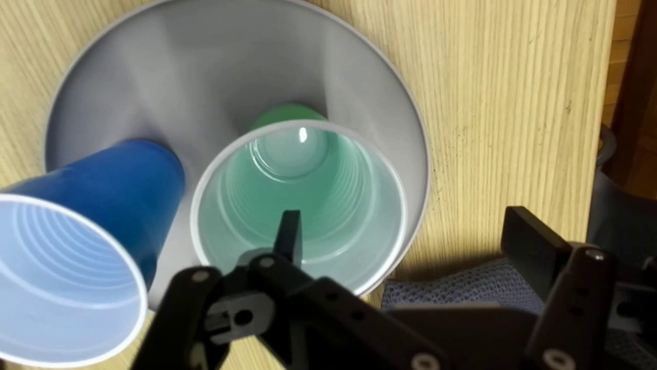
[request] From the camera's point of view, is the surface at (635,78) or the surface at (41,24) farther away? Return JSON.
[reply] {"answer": "surface at (635,78)"}
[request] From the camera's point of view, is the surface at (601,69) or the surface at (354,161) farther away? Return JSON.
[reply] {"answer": "surface at (601,69)"}
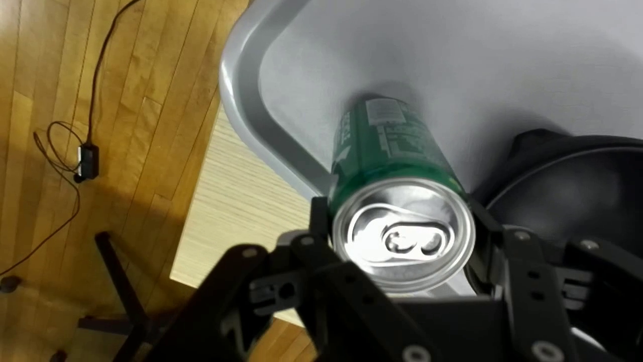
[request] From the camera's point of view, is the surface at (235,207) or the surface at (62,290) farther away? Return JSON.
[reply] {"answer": "surface at (62,290)"}
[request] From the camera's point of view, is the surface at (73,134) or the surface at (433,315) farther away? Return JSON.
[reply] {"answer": "surface at (73,134)"}
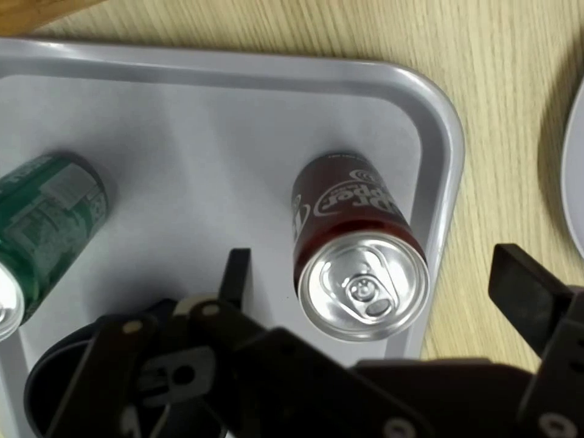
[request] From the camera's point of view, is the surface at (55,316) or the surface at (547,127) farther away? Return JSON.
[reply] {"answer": "surface at (55,316)"}
